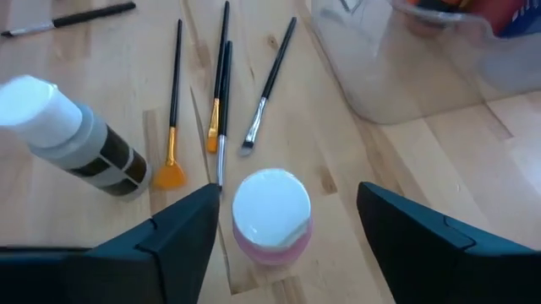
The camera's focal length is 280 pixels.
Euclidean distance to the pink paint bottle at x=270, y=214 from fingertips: 22 mm
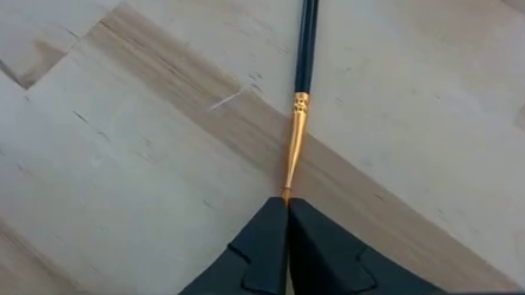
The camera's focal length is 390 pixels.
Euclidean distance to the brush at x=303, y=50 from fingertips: 56 mm
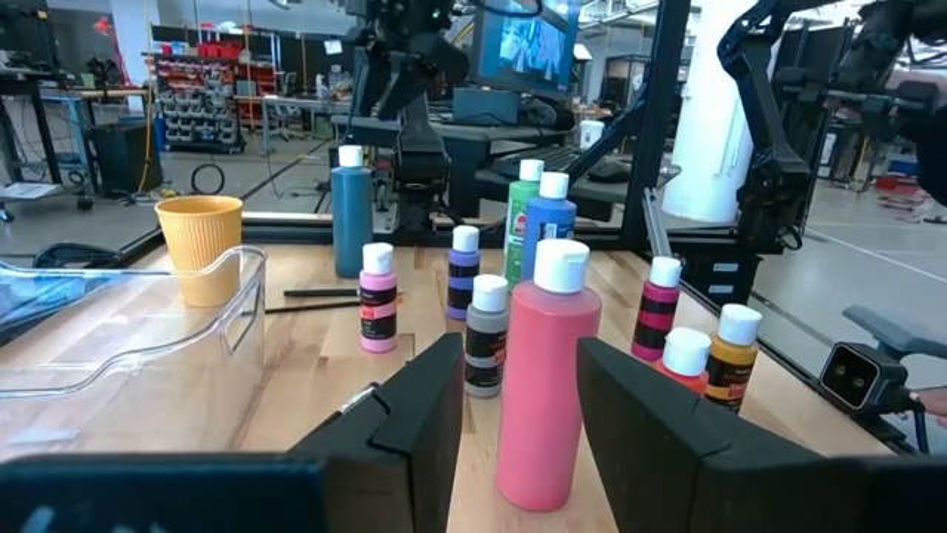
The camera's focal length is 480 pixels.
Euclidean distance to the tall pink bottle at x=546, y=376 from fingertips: 164 mm
